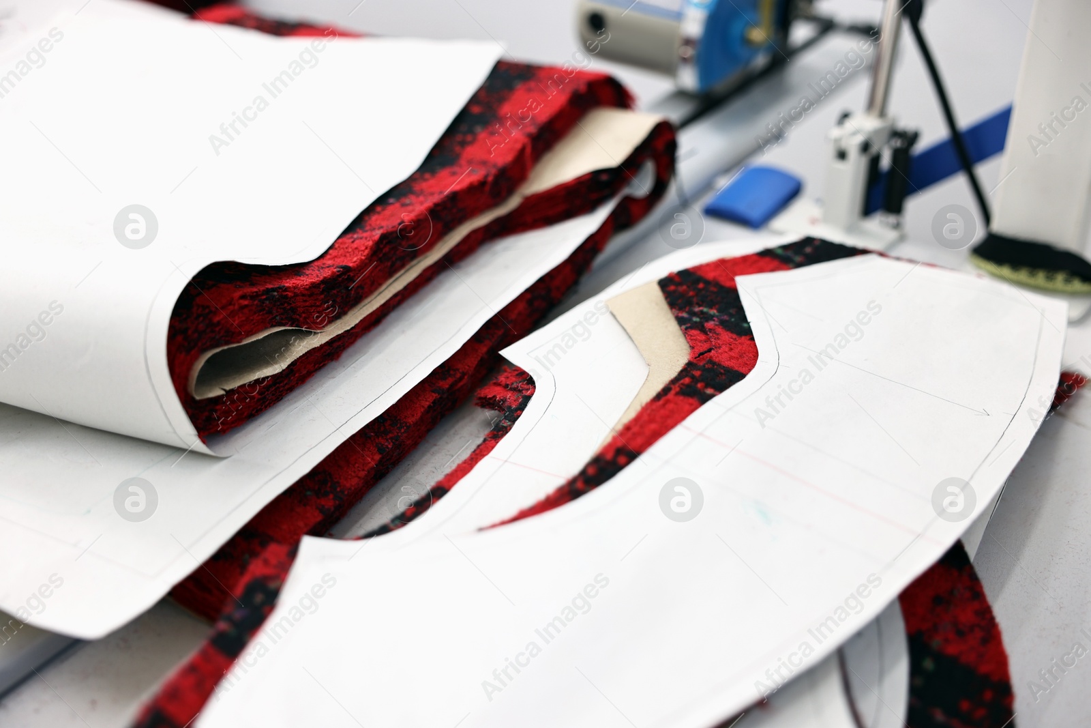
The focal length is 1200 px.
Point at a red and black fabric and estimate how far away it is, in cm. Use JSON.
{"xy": [398, 421], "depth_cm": 64.7}
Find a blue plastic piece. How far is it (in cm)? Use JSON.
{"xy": [947, 157], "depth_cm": 83.6}
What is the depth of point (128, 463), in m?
0.60
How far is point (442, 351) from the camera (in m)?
0.67
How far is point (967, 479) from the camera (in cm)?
56.9
